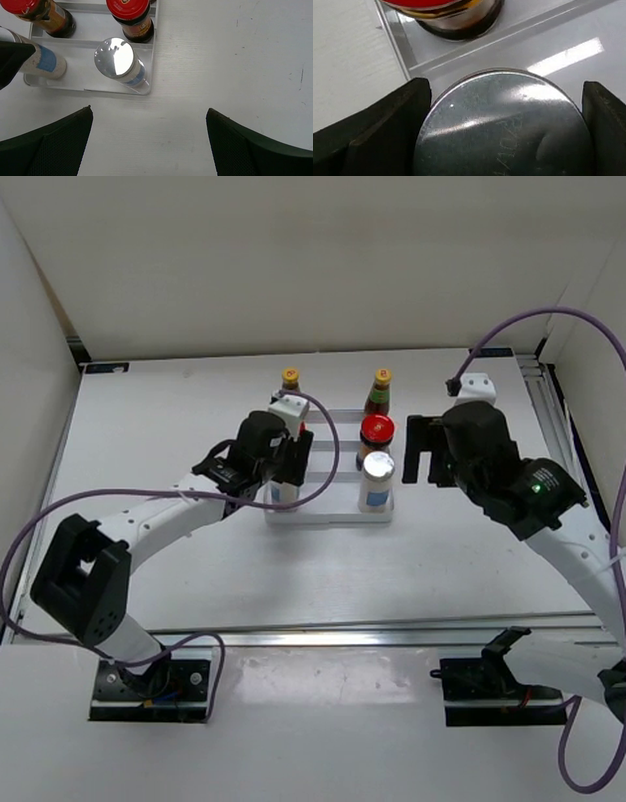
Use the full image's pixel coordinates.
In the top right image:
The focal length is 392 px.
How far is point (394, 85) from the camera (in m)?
0.284
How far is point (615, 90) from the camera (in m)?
0.280
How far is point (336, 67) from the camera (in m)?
0.285
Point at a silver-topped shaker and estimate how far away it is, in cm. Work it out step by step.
Position in the image: (503, 161)
Edges: (413, 163), (593, 163)
Size in the image = 593 - 413 = 180 px
Physical size: about 5.3 cm
Depth = focal length * physical size / size in the image = 392 * 5.3 / 180 = 11.5 cm
